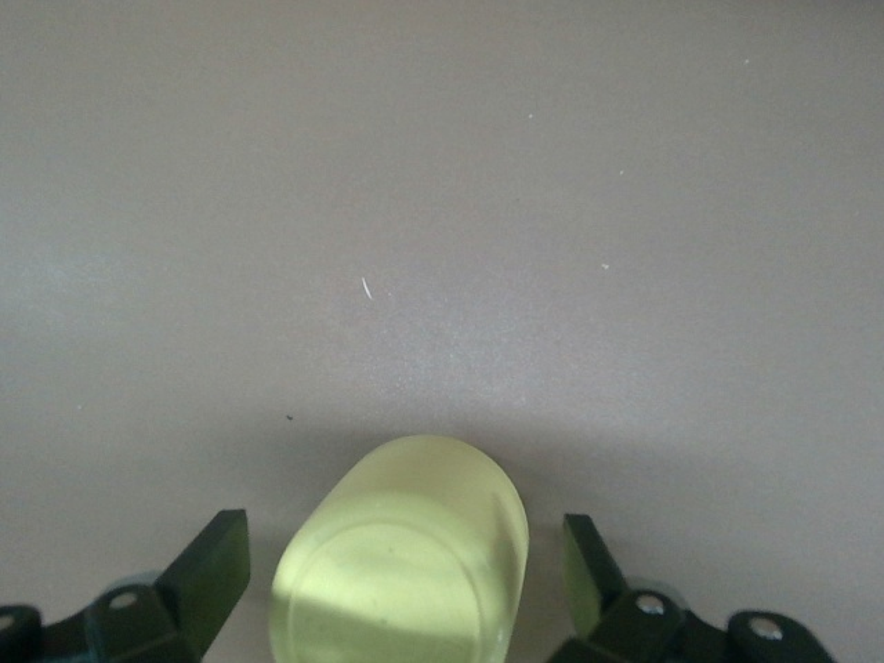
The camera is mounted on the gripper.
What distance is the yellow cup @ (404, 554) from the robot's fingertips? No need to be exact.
5 cm.

